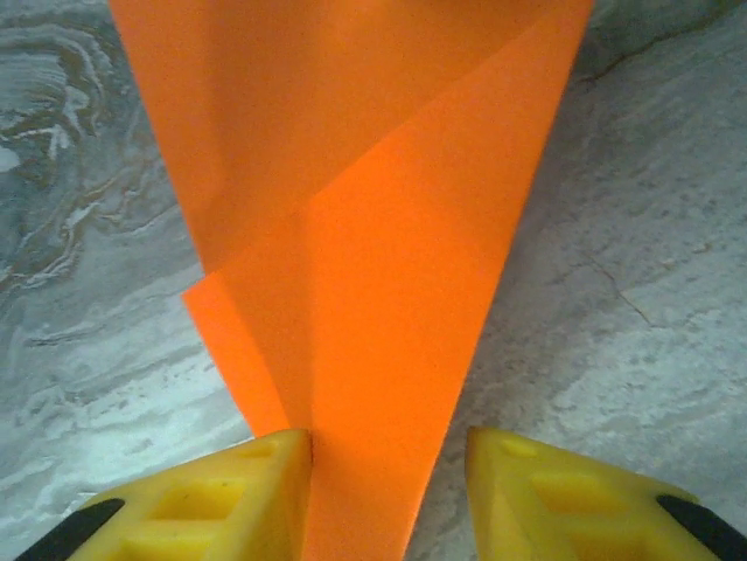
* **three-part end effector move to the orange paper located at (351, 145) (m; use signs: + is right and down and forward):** -0.008, -0.054, 0.044
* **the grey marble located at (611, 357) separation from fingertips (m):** 0.053
